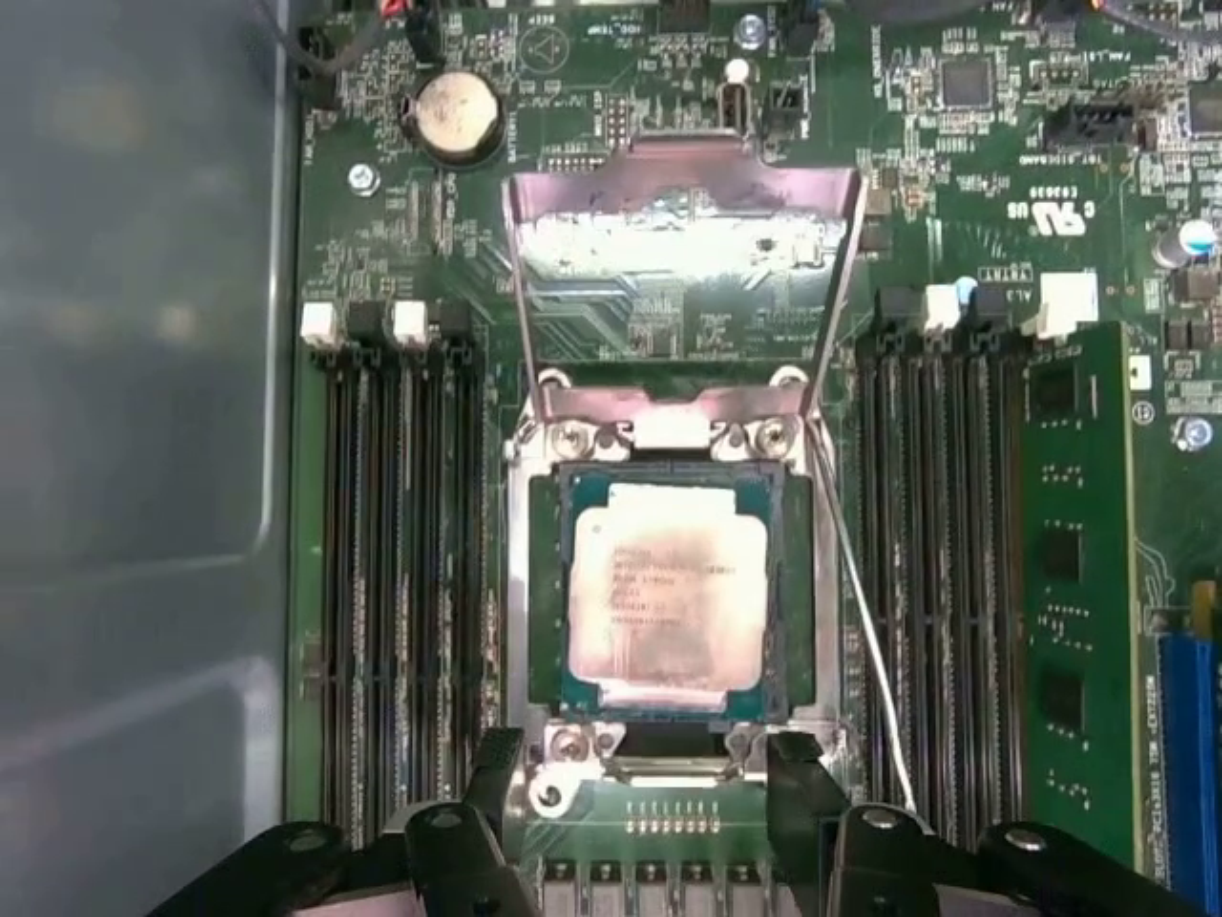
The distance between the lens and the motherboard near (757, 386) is 17.6 centimeters.
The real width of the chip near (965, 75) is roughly 1.2 centimeters.
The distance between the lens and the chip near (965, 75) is 18.1 centimeters.
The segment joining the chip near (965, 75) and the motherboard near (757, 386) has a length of 9.2 centimeters.
